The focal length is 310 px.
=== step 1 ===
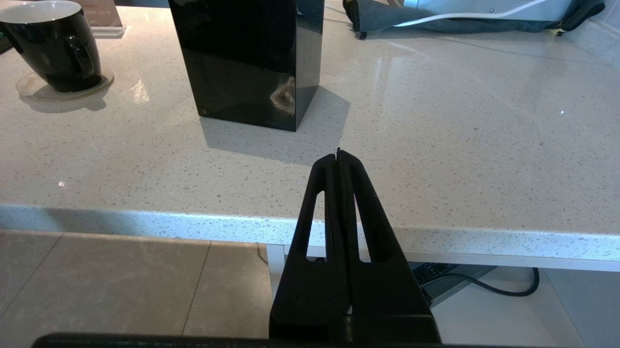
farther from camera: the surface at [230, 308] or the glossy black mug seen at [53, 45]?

surface at [230, 308]

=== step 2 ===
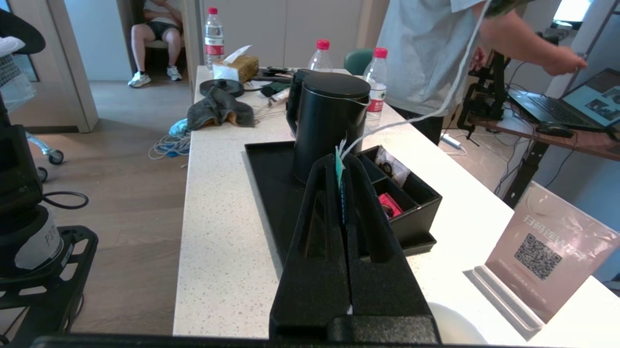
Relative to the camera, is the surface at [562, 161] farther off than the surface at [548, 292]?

yes

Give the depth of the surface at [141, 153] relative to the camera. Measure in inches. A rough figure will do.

88

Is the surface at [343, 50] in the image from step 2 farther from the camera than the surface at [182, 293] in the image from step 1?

yes

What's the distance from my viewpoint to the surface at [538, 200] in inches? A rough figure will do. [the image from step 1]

11

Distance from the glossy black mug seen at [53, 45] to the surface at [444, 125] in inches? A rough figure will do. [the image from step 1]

19

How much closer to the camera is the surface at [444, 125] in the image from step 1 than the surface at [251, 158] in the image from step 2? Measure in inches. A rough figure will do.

14

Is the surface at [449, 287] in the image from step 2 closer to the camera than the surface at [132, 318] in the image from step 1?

yes

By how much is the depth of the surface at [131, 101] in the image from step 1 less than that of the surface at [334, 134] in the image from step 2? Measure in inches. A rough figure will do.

7

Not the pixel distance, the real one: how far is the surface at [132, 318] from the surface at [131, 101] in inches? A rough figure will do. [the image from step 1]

36

